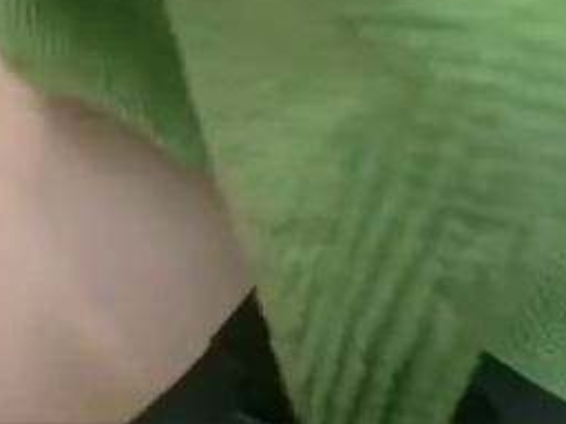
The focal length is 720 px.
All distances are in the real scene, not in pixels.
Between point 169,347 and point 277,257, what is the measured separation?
6.9cm

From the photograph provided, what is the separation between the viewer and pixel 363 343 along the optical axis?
2.81 inches

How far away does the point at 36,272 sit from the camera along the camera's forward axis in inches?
5.60

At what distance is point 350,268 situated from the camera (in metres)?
0.073

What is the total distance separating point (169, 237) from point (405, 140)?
8.2 centimetres

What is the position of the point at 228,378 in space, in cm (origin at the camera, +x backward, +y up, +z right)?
(-6.8, -1.5, -0.5)

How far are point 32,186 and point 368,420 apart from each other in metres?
0.101

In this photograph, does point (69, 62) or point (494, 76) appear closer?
point (494, 76)

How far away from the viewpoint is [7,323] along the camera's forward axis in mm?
140

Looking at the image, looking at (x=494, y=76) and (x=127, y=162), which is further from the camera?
(x=127, y=162)

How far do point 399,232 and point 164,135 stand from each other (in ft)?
0.254

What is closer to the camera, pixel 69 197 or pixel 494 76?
pixel 494 76

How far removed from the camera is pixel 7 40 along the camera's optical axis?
12.8cm

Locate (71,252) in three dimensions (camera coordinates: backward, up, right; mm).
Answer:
(-144, -8, -42)

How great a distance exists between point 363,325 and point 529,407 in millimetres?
16

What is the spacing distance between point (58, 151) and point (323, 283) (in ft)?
0.304

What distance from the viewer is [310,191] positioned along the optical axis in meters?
0.075

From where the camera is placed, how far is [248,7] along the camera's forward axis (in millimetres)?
76

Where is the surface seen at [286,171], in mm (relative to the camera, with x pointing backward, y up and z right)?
(-76, 4, 0)

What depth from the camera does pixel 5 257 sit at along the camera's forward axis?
0.468 feet

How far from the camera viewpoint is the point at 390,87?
0.235 ft
